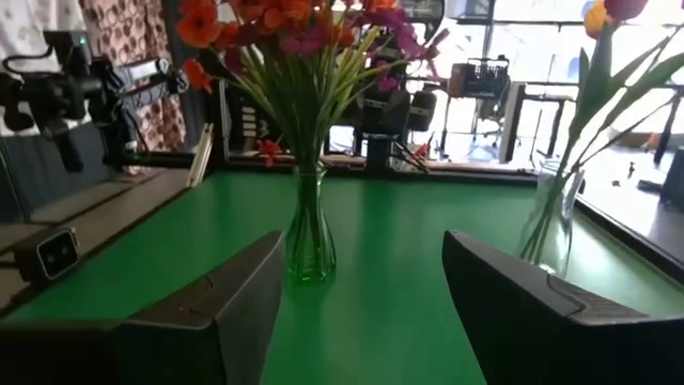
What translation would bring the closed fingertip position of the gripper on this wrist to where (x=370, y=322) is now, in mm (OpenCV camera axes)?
(19, 110, 226)

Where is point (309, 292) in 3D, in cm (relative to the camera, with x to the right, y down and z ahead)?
(-3.3, 11.1, 37.6)

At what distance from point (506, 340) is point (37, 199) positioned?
2.704 ft

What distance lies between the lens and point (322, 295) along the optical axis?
0.372m

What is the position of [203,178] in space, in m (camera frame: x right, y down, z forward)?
(-0.293, -0.025, 0.743)

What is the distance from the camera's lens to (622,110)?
318mm

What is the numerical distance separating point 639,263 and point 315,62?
49.0 cm

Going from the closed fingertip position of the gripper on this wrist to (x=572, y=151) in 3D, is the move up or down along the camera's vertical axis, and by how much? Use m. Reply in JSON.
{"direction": "up", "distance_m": 0.058}

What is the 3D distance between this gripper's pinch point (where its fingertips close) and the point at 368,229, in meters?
0.420

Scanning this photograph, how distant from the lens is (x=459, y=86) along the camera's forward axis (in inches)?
157.40

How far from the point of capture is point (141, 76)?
80.5 centimetres

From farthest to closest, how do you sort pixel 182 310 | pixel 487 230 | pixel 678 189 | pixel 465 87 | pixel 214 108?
1. pixel 465 87
2. pixel 678 189
3. pixel 214 108
4. pixel 487 230
5. pixel 182 310

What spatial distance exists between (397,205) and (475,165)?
0.306 metres

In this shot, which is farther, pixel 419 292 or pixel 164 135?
pixel 164 135

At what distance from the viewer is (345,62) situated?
32.3 cm

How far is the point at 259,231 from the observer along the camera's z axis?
1.675 feet

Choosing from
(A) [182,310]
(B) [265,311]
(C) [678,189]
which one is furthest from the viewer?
(C) [678,189]

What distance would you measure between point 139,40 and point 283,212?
11.581ft

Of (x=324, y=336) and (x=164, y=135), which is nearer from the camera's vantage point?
(x=324, y=336)

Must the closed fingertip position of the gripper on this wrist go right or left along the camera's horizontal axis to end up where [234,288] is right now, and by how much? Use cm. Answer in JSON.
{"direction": "left", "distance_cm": 3.1}

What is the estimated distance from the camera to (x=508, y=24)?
4010 millimetres

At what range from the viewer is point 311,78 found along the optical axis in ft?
1.058

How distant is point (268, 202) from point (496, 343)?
564mm

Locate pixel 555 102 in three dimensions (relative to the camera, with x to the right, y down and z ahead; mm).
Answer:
(2578, -1047, 4111)

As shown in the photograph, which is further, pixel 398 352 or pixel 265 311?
pixel 398 352

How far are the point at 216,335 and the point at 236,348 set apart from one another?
1.1cm

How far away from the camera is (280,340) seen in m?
0.309
